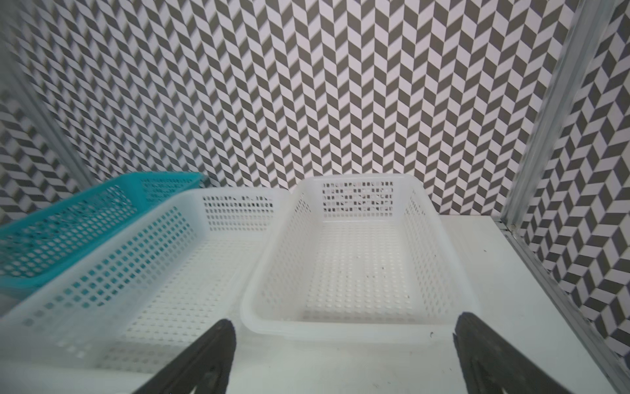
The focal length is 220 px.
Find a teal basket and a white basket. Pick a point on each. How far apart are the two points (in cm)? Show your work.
Teal basket: pixel (130, 193), depth ≈ 62.5 cm
White basket: pixel (359, 274), depth ≈ 41.5 cm
Offset across the image ≈ 64.6 cm
Depth offset = 62.5 - 41.5 = 21.0 cm
Distance = √(offset across the image² + depth offset²) = √(64.6² + 21.0²) = 67.9 cm
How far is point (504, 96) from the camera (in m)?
0.404
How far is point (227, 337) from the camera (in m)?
0.086
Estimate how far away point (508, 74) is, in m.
0.387
